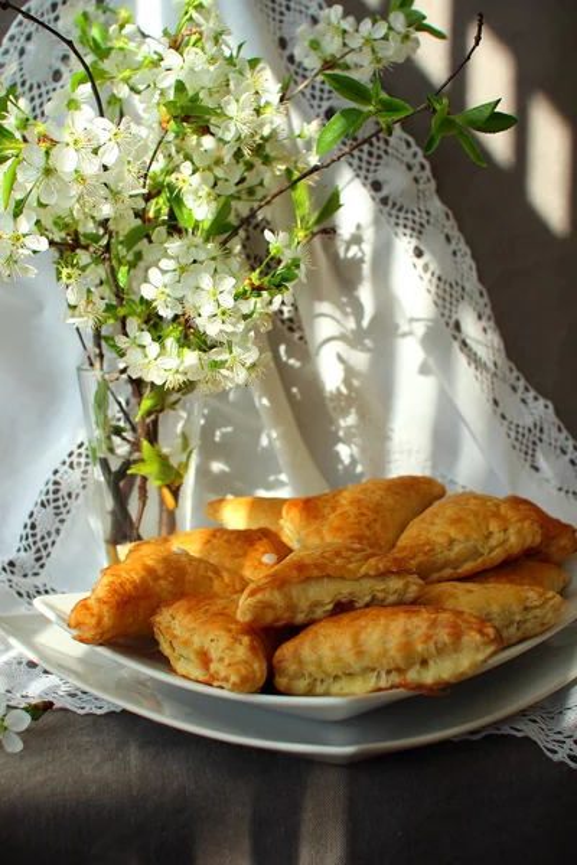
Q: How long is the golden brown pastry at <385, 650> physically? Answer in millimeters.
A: About 110 millimetres.
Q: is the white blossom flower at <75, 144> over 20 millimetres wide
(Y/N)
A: Y.
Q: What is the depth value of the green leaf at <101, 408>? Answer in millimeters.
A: About 917 millimetres.
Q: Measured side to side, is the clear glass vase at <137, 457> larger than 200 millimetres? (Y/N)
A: N.
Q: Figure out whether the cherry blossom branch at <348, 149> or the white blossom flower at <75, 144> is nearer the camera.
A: The white blossom flower.
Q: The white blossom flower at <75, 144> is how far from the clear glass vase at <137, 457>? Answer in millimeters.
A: About 232 millimetres.
